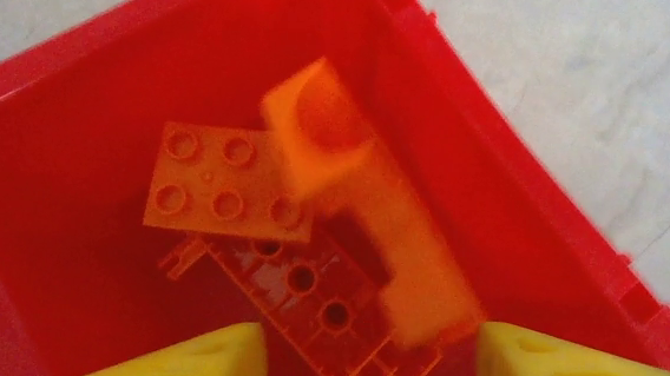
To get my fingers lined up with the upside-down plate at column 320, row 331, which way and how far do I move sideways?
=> 15 mm left, roughly.
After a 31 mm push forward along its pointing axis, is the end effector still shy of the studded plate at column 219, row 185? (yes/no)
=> Yes.
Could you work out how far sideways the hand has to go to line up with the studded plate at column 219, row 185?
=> Approximately 41 mm left.
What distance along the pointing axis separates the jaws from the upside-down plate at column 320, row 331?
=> About 38 mm, forward only.
